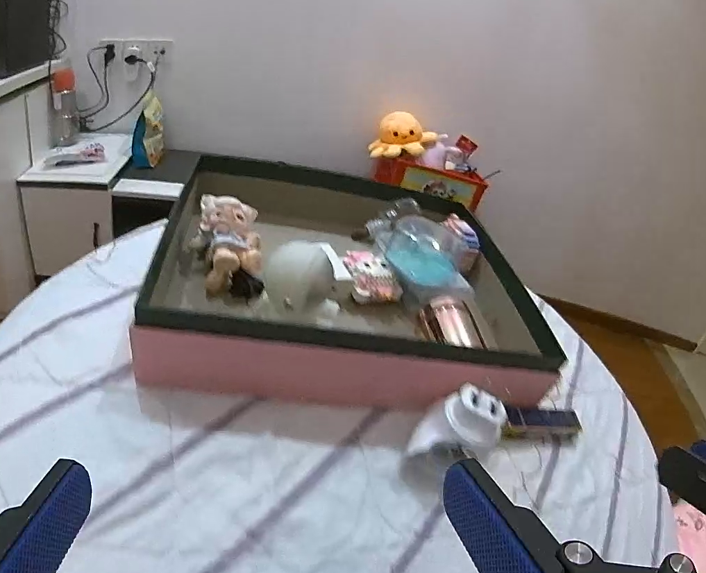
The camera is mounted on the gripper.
How far does point [279, 146] lie from the point of view of this shot?
141.4 cm

What's nearer the camera in this picture, point [102, 529] or point [30, 416]?
point [102, 529]

Out of point [65, 313] and point [489, 155], which one is the farther away?
point [489, 155]

What distance separates point [45, 571] from the camera?
5.7 cm

the depth at point [161, 217]?
111.9 cm

